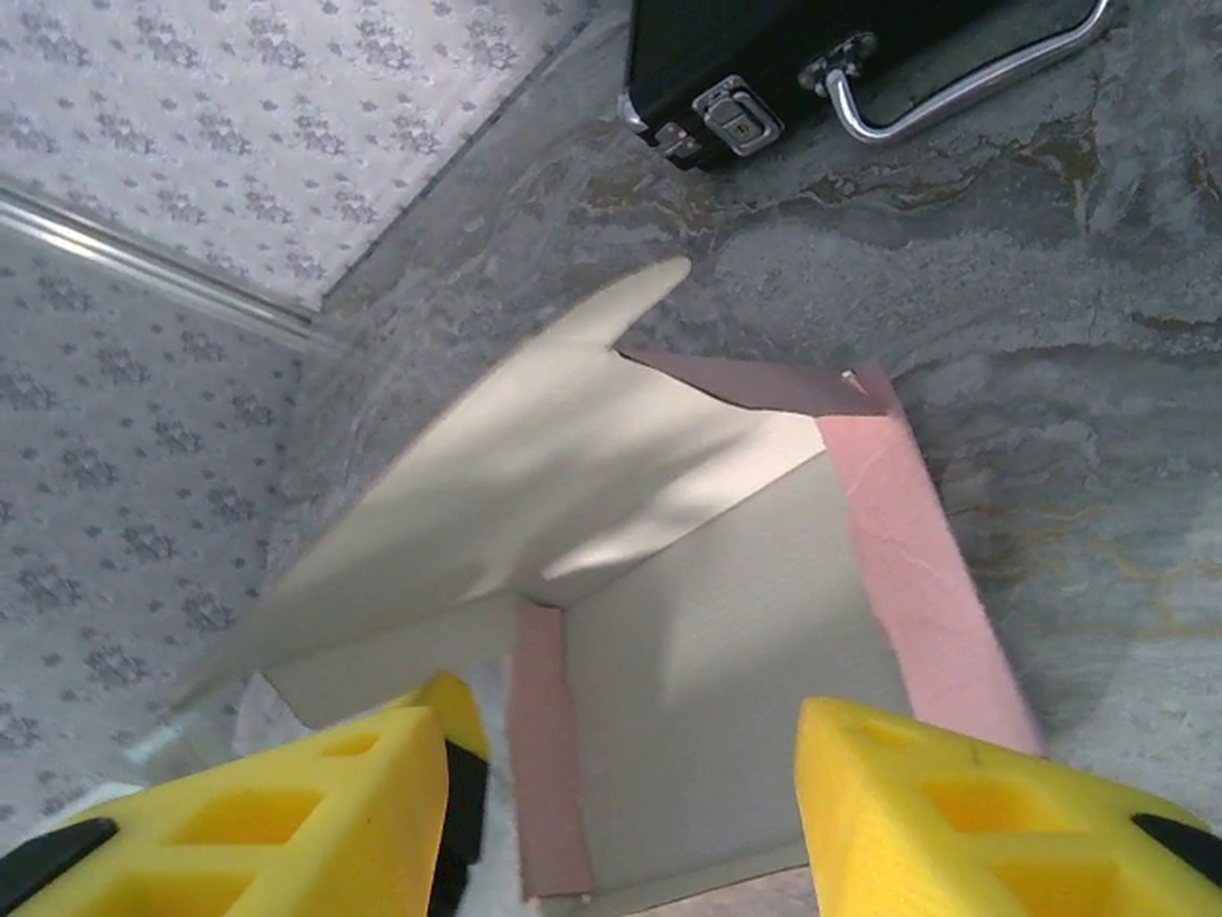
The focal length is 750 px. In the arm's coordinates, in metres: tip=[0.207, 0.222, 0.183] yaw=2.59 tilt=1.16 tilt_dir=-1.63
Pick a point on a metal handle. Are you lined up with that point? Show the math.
Metal handle: pixel (986, 81)
Going straight down, the gripper lands at: (1107, 797)
Gap right in the picture ~ 0.038 m (measured parallel to the ground, though from here the point appears left of the landing spot)
Gap up in the picture ~ 0.244 m
Picture right, in the arm's axes = (cos(yaw), sin(yaw)) = (cos(2.59), sin(2.59)) = (-0.852, 0.524)
Picture up, in the arm's axes = (-sin(yaw), cos(yaw)) = (-0.524, -0.852)
Move = gap right * picture right + gap up * picture up = 0.038 * (-0.852, 0.524) + 0.244 * (-0.524, -0.852) = (-0.160, -0.188) m
Target = tip + move = (0.207, 0.222) + (-0.160, -0.188) = (0.047, 0.034) m
Distance to move = sqrt((-0.160)**2 + (-0.188)**2) = 0.247 m
Lined up (within 0.02 m)? 0.247 >= 0.02, so no
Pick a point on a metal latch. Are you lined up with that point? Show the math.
Metal latch: pixel (732, 109)
Going straight down, the gripper lands at: (1107, 797)
Gap right in the picture ~ -0.051 m
Gap up in the picture ~ 0.286 m
Picture right, in the arm's axes = (cos(yaw), sin(yaw)) = (cos(2.59), sin(2.59)) = (-0.852, 0.524)
Picture up, in the arm's axes = (-sin(yaw), cos(yaw)) = (-0.524, -0.852)
Move = gap right * picture right + gap up * picture up = -0.051 * (-0.852, 0.524) + 0.286 * (-0.524, -0.852) = (-0.106, -0.270) m
Target = tip + move = (0.207, 0.222) + (-0.106, -0.270) = (0.101, -0.048) m
Distance to move = sqrt((-0.106)**2 + (-0.270)**2) = 0.290 m
Lined up (within 0.02 m)? 0.290 >= 0.02, so no
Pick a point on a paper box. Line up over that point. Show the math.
Paper box: pixel (697, 545)
Going straight down, the gripper lands at: (1107, 797)
Gap right in the picture ~ -0.129 m
Gap up in the picture ~ 0.110 m
Picture right, in the arm's axes = (cos(yaw), sin(yaw)) = (cos(2.59), sin(2.59)) = (-0.852, 0.524)
Picture up, in the arm's axes = (-sin(yaw), cos(yaw)) = (-0.524, -0.852)
Move = gap right * picture right + gap up * picture up = -0.129 * (-0.852, 0.524) + 0.110 * (-0.524, -0.852) = (0.052, -0.161) m
Target = tip + move = (0.207, 0.222) + (0.052, -0.161) = (0.259, 0.061) m
Distance to move = sqrt(0.052**2 + (-0.161)**2) = 0.169 m
Lined up to begin with (within 0.02 m)? 0.169 >= 0.02, so no
